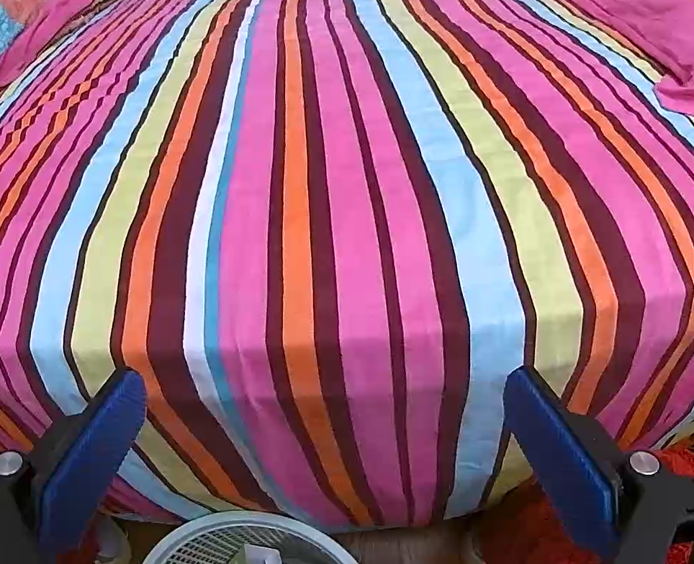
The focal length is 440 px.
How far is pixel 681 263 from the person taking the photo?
0.749ft

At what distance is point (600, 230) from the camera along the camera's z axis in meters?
0.247

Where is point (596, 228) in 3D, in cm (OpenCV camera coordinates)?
(15.9, -3.1, 24.8)

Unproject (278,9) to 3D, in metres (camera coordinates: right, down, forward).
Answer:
(-0.095, -0.388, 0.538)

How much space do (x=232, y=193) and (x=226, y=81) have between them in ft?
0.615

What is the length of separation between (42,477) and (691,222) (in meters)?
0.360

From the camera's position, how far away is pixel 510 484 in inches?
13.60

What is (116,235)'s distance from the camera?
0.889 ft

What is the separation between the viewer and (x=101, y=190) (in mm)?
305

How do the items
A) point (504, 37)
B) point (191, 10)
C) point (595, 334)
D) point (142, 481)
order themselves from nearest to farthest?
point (595, 334), point (142, 481), point (504, 37), point (191, 10)

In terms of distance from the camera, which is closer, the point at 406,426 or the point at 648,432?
the point at 406,426

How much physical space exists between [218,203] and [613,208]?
0.872 feet

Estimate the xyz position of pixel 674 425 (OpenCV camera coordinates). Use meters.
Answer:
(0.320, 0.147, 0.326)

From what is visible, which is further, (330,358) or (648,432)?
(648,432)

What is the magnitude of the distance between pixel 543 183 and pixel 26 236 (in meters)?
0.389

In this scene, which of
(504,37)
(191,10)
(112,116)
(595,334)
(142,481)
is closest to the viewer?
(595,334)

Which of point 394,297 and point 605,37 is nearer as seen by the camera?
point 394,297

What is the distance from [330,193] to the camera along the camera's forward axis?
278 millimetres

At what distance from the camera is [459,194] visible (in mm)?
269

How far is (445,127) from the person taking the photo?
1.048 feet

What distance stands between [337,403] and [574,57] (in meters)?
0.432

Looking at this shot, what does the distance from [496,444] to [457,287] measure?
0.446ft

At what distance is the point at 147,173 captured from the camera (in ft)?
1.025
